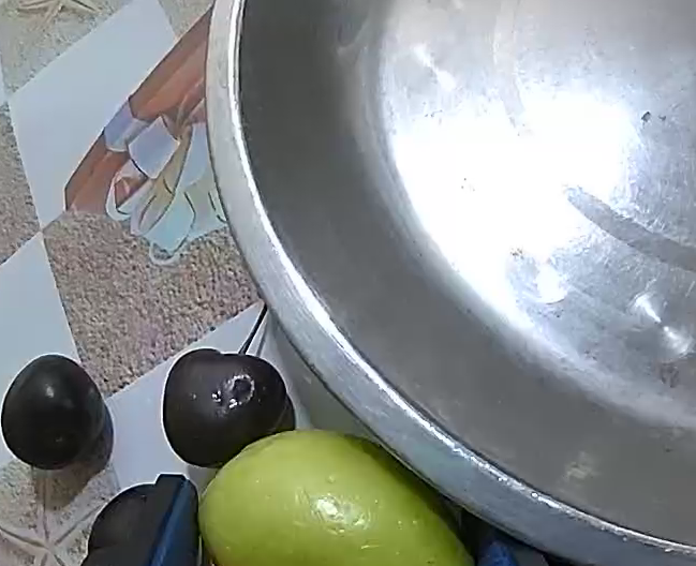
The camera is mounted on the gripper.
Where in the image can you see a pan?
(669, 551)

